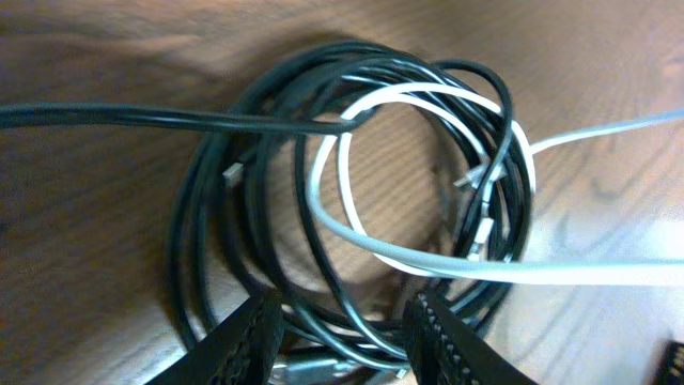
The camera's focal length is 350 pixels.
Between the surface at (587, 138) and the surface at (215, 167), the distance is 0.291 meters.
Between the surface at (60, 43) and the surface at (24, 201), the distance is 0.047 meters.
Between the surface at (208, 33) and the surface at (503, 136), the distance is 0.130 meters.
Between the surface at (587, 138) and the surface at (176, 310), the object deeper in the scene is the surface at (587, 138).
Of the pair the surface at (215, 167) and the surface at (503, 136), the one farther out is the surface at (503, 136).
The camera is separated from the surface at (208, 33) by 0.123 meters.
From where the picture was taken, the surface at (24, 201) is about 0.093 meters away.
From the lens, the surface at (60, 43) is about 0.100 meters away.
